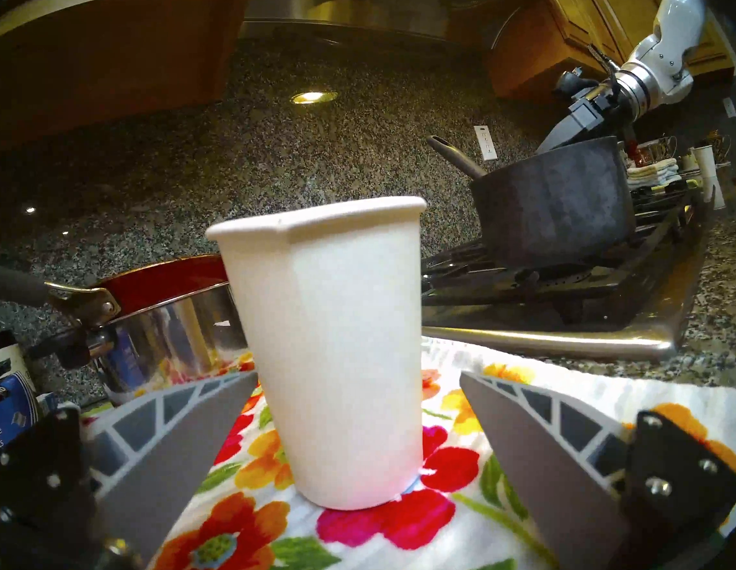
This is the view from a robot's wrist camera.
1. depth of the spot at pixel 380,413
(Unit: meters) No need to be exact.
0.09 m
2. Depth to the spot at pixel 314,100, please. (Unit: meters) No need to be exact.
0.66 m
3. Judging from the image, how far is the spot at pixel 548,566 from the spot at pixel 389,108? (Unit: meters) No need to be exact.
0.88 m
4. Is distance camera to the spot at pixel 489,527 smaller than 0.2 m? (yes/no)
yes
5. Tell me which of the spot at pixel 154,296 and the spot at pixel 389,108 sits nearer to the lens.
the spot at pixel 154,296
6. Find the distance between the spot at pixel 548,566 and the camera. (Unit: meters) No need to be exact.
0.07 m
7. Where along the depth axis is the spot at pixel 103,155, counting from the camera? (Unit: meters) No need to be exact.
0.45 m
